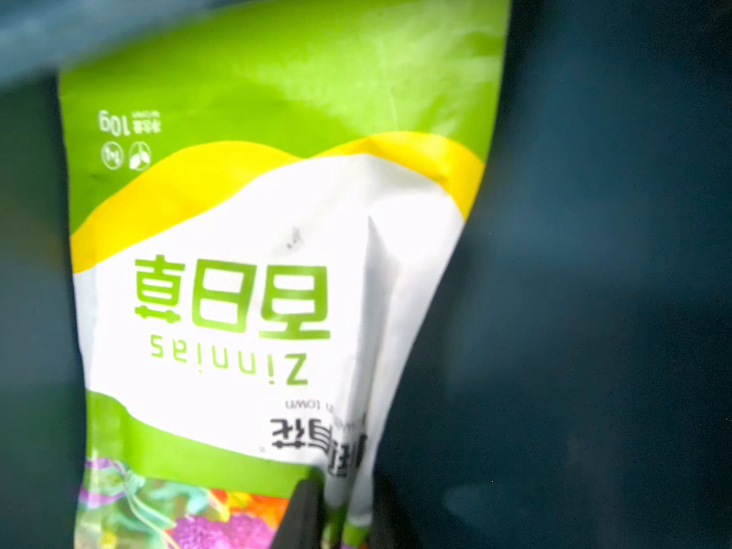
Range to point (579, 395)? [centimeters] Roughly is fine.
9 centimeters
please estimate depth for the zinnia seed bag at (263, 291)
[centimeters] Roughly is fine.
8 centimeters
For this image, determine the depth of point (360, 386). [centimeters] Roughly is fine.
8 centimeters
